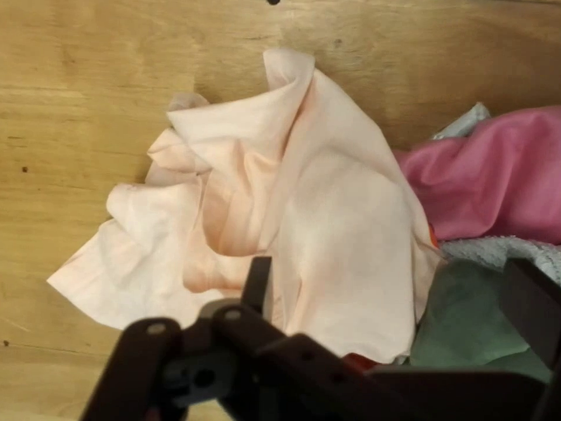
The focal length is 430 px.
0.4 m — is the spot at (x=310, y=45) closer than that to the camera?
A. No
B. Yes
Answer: B
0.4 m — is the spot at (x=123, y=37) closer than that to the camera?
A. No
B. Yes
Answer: B
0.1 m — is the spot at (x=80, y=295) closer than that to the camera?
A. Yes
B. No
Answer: B
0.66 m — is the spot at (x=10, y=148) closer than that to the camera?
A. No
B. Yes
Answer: B
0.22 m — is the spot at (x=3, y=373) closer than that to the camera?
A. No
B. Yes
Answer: A
